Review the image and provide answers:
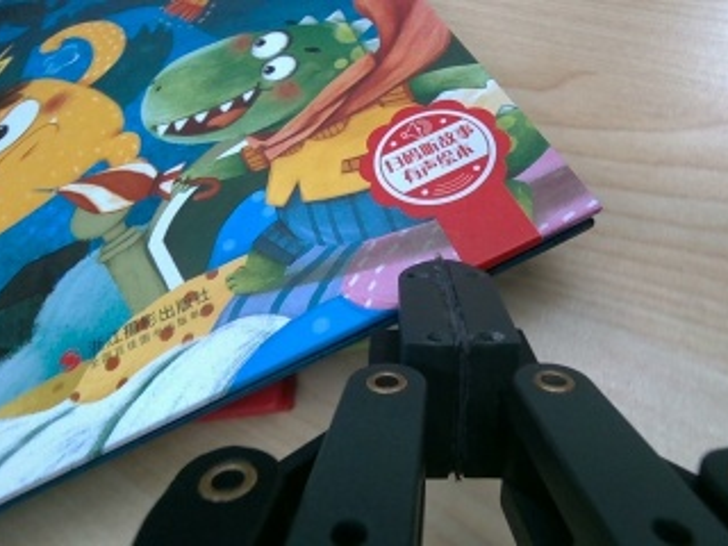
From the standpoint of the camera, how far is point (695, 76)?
14.9 centimetres

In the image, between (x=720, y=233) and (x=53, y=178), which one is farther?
(x=53, y=178)

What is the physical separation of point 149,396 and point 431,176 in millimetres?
77

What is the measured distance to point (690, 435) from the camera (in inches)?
4.11

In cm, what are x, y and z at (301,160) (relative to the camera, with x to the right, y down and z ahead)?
(-1.7, -3.1, 13.6)

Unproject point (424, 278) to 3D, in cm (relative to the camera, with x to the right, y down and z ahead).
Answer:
(1.1, 0.1, 9.2)

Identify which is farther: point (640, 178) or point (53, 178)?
point (53, 178)

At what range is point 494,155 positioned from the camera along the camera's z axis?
0.116 meters

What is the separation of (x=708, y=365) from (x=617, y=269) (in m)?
0.031

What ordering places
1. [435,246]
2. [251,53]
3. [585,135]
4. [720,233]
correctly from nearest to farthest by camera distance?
1. [435,246]
2. [720,233]
3. [585,135]
4. [251,53]

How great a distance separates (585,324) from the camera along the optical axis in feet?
0.402

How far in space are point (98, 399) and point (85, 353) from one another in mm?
14

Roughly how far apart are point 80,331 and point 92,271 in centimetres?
1.9

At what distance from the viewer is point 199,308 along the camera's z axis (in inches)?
4.40

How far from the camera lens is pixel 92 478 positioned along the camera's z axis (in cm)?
13.4

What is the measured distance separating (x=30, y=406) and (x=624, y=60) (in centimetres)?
19.4

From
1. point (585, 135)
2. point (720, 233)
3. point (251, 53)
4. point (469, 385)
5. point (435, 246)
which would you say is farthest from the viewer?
point (251, 53)

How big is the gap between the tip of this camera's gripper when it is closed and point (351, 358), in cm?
3.3

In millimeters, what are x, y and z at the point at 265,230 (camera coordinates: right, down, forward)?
(-24, -10, 122)

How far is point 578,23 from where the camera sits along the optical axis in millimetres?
174

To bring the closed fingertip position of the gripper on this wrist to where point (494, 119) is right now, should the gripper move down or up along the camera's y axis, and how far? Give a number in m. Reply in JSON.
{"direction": "up", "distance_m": 0.046}

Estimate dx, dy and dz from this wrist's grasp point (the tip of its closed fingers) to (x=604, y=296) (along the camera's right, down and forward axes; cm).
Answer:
(4.5, 0.0, 1.3)

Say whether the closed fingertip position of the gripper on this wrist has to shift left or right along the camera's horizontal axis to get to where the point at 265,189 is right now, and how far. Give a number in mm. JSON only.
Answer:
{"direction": "left", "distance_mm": 43}

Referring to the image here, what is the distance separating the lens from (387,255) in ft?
0.344

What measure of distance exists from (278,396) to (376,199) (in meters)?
0.055

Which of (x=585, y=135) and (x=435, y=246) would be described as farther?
(x=585, y=135)

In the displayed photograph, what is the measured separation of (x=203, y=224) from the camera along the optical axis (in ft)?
0.429
